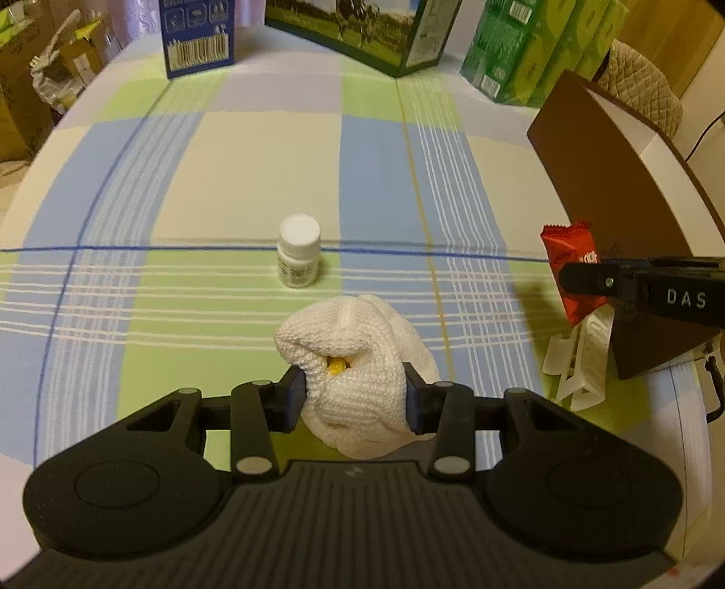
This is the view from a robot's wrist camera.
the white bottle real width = 3 cm
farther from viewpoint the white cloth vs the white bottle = the white bottle
